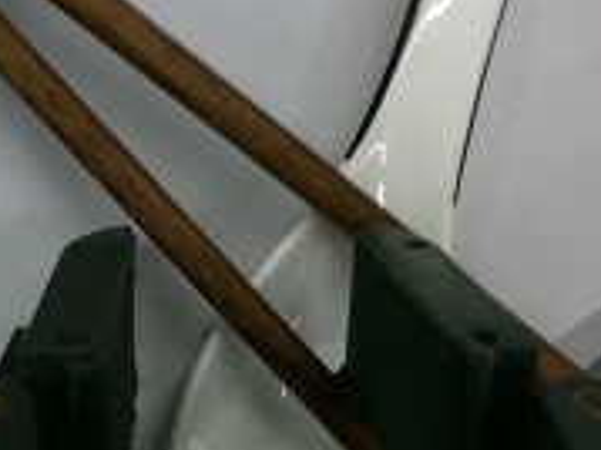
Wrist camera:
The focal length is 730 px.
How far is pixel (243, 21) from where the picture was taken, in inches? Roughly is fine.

5 inches.

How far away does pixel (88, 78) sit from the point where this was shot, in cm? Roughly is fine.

11 centimeters.

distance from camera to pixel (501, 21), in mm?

122 millimeters.

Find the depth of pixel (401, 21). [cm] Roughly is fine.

13 centimeters.

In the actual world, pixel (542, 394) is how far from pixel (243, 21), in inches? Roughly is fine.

3 inches.

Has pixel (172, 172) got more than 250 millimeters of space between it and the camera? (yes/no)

No.

